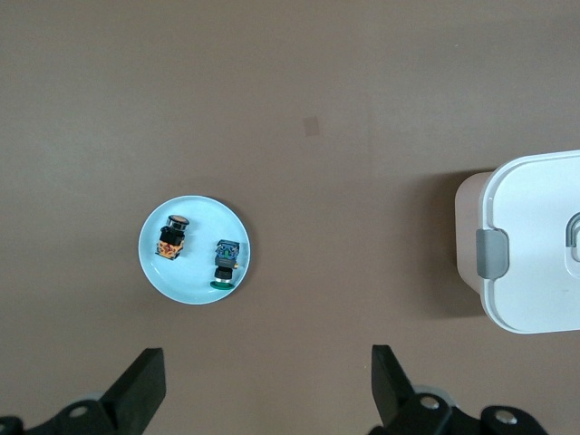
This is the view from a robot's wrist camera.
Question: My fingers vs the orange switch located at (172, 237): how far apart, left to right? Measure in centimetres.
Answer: Around 18.3 centimetres left.

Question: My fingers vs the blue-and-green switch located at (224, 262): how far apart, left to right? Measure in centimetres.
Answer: Around 10.1 centimetres left.

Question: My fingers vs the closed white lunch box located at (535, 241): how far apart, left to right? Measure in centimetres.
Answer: Around 31.8 centimetres right.

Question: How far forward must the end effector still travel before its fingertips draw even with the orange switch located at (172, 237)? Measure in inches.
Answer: 15.7 inches along the approach axis.

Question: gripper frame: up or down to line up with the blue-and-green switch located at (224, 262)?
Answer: To aim directly at the blue-and-green switch located at (224, 262), the end effector must shift, in its own frame, down.

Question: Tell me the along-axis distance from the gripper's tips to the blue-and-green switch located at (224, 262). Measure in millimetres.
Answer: The blue-and-green switch located at (224, 262) is 402 millimetres ahead.

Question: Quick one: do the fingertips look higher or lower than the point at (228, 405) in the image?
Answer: In the image, the fingertips appear higher than the point at (228, 405).

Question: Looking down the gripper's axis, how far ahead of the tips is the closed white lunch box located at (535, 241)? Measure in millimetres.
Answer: About 281 millimetres.

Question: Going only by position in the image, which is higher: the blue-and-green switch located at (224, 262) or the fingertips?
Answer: The blue-and-green switch located at (224, 262) is higher in the image.

